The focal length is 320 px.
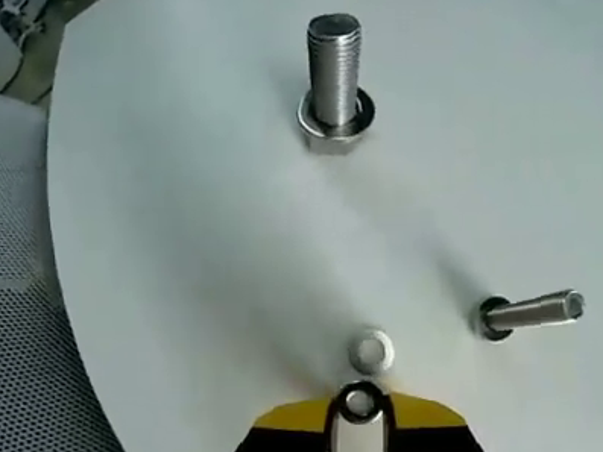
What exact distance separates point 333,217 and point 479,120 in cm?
10.3

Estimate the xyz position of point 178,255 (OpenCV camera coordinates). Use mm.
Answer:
(-59, 13, 146)

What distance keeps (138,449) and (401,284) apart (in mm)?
152

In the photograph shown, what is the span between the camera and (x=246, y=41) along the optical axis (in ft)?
0.644

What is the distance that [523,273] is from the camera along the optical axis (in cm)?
12.4

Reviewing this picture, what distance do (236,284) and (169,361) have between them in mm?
49

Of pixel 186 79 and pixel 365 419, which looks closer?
pixel 365 419

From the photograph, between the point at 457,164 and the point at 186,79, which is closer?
the point at 457,164

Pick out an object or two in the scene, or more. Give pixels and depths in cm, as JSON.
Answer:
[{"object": "bench", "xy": [565, 119], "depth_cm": 15.2}, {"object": "washer", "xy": [360, 402], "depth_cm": 11.1}, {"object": "threaded stud", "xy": [336, 69], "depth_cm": 11.0}]

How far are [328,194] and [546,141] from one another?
0.136 meters

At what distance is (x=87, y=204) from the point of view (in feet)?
0.545

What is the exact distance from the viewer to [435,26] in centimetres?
18.8

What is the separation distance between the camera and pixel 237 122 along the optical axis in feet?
0.556

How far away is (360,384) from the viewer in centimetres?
11.2

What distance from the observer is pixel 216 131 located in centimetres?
16.9

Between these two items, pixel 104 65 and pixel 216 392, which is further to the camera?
pixel 104 65

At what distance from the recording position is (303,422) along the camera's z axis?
82 millimetres

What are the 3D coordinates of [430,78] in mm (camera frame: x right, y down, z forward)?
(74, -92, 169)
